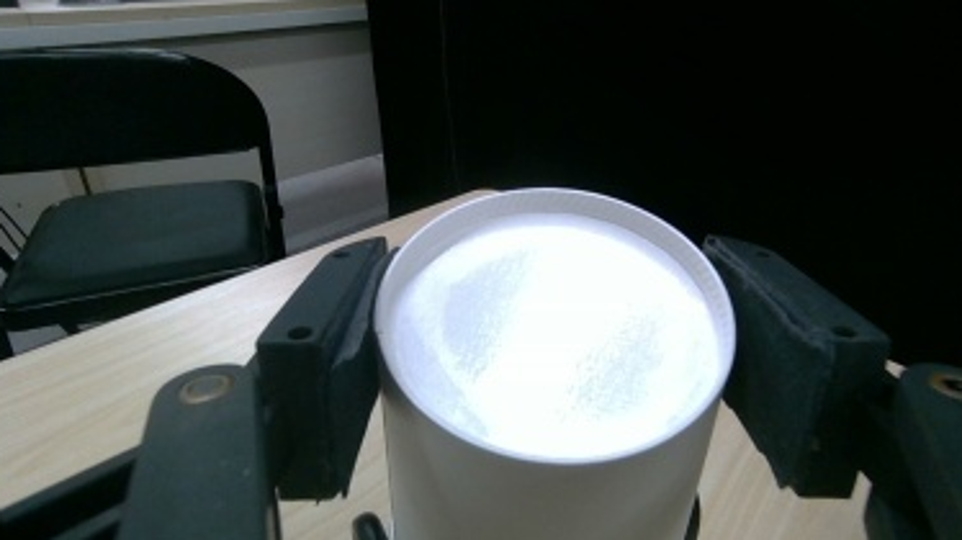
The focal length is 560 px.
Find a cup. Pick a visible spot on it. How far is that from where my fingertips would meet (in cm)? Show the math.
Where the fingertips would meet: pixel (542, 273), depth ≈ 11.2 cm
Cup: pixel (554, 315), depth ≈ 8.8 cm
Forward = object depth - fingertip depth = 8.8 - 11.2 = -2.4 cm
Right of the fingertips ≈ 0.0 cm
Down from the fingertips ≈ 0.5 cm
Distance = sqrt(forward^2 + right^2 + down^2) = sqrt((-2.4)^2 + 0.0^2 + 0.5^2) = 2.5 cm
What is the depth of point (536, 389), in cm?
7.9
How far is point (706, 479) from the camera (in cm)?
30.4
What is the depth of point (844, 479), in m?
0.073
